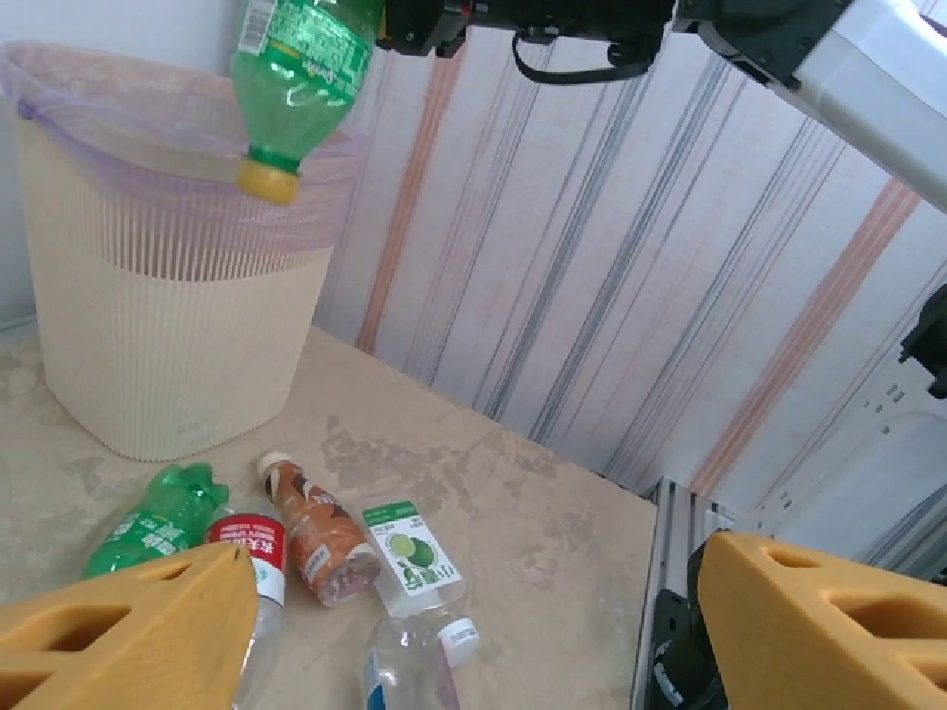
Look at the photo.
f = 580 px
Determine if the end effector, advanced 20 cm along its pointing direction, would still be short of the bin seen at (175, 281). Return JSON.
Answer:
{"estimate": true}
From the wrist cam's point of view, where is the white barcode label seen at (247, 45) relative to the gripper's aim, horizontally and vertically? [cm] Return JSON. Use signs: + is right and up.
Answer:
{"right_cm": -10.5, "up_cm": 8.3}
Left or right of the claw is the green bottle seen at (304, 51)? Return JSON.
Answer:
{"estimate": "left"}
